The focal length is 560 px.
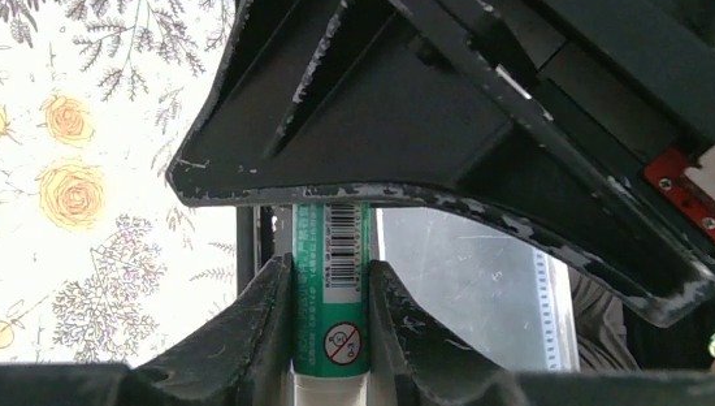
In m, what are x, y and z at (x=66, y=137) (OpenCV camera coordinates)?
(-0.156, -0.035, 0.294)

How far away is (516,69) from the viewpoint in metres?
0.102

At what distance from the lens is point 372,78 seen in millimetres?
115

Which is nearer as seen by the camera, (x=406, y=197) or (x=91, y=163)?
(x=406, y=197)

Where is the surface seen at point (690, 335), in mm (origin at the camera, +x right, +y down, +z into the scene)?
(599, 237, 1017)

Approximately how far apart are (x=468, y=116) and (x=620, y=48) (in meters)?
0.027

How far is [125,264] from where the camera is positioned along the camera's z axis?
307mm

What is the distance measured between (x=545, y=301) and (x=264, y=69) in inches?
27.75

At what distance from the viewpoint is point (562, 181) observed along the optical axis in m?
0.094

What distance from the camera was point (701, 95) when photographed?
0.087 metres

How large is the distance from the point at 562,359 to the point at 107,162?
2.179ft

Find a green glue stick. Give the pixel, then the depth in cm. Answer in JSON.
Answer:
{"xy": [332, 273], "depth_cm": 13.1}

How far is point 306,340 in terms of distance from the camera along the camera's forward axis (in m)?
0.132

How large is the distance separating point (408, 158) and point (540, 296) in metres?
0.690

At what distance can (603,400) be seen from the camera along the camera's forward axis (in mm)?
33

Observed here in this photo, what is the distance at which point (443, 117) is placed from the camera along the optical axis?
106 mm

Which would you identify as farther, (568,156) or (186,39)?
(186,39)

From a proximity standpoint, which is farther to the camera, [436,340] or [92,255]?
[92,255]
